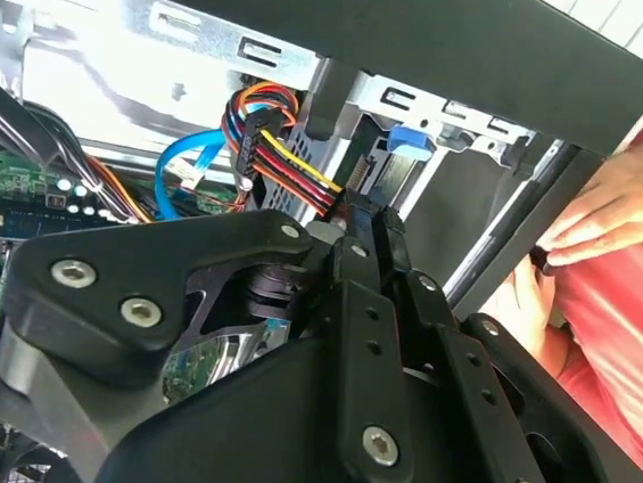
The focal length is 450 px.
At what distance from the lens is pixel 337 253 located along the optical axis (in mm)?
118

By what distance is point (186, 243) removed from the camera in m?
0.093

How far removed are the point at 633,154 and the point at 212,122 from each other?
16.83 inches

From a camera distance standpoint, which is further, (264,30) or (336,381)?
(264,30)

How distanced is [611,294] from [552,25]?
57.7cm

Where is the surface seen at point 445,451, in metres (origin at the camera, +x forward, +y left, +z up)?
(0.078, -0.022, -0.037)

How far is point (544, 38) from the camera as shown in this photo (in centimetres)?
14.1

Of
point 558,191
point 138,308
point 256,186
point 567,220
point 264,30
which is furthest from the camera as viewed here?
point 567,220

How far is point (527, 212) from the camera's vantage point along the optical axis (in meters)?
0.197

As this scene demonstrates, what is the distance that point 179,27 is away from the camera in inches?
4.47

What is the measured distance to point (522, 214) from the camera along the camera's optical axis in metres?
0.198

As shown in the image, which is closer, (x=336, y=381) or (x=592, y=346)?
(x=336, y=381)

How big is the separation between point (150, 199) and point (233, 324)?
178mm

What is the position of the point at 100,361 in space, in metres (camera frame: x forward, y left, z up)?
(0.069, 0.033, -0.018)

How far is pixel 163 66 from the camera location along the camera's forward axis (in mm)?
281

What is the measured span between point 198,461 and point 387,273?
8.4 centimetres

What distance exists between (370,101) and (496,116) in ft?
0.157

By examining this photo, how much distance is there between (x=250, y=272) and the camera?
0.111 metres

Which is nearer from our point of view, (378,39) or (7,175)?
(378,39)

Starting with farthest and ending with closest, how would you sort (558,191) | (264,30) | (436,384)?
(558,191) → (264,30) → (436,384)

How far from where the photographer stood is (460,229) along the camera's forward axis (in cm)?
23.6

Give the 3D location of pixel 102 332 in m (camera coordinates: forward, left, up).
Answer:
(0.067, 0.032, -0.013)

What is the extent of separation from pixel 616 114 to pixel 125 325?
18.7cm
